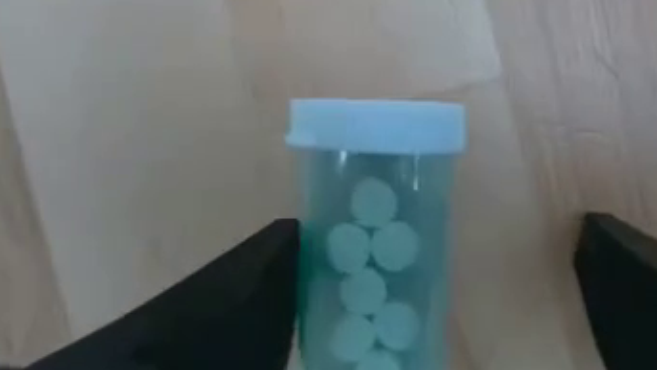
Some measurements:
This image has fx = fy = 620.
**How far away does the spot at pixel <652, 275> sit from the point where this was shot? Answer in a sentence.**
The camera sees the spot at pixel <652, 275> at a depth of 3.1 in.

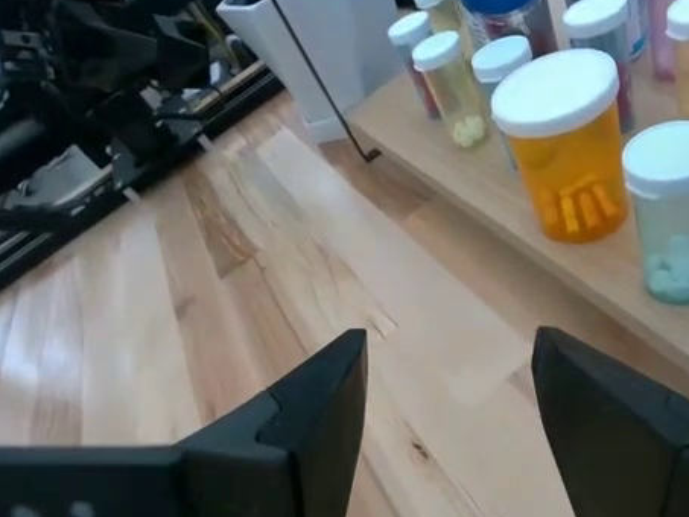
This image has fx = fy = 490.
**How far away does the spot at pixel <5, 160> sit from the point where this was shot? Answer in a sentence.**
The camera sees the spot at pixel <5, 160> at a depth of 36.9 in.

